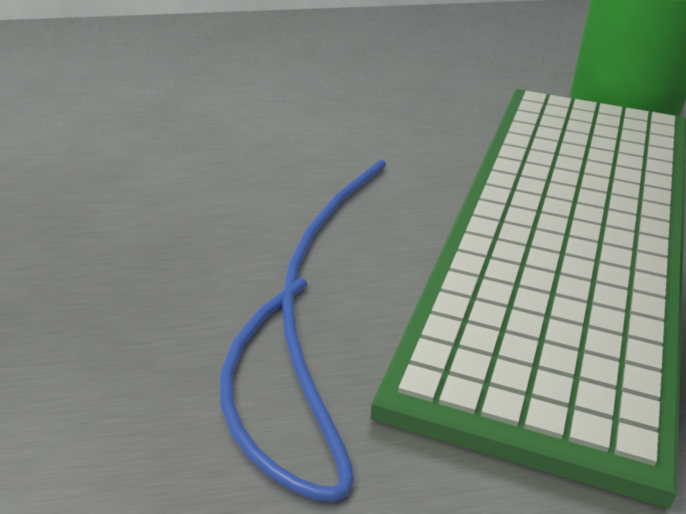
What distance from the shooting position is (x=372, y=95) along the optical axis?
2.050ft

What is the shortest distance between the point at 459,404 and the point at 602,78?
14.01 inches

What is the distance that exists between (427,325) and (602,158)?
21.7 cm

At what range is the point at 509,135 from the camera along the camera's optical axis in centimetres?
53.8

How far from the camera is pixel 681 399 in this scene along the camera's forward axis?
1.197 ft

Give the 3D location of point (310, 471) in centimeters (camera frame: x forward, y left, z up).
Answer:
(32.7, 1.4, -9.2)

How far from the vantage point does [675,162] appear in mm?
519

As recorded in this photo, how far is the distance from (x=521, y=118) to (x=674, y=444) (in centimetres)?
29.8

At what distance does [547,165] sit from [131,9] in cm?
46.3

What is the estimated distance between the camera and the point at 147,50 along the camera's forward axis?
689 mm

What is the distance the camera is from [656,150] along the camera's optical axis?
526 millimetres

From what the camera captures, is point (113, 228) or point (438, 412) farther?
point (113, 228)

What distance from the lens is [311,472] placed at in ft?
1.070

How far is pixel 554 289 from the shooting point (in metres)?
0.407

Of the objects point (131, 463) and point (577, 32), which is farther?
point (577, 32)

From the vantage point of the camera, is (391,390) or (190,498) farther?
(391,390)

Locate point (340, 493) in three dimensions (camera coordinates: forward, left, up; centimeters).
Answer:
(31.2, 0.1, -9.7)
